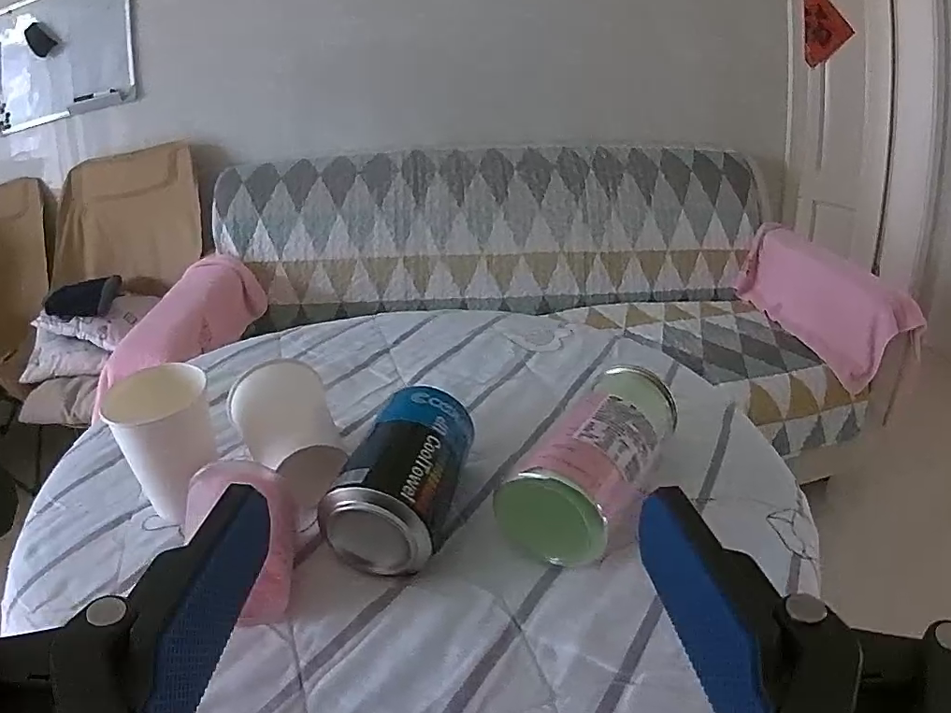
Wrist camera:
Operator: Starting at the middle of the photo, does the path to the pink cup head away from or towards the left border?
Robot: towards
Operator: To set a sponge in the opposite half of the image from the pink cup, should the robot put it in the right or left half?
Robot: right
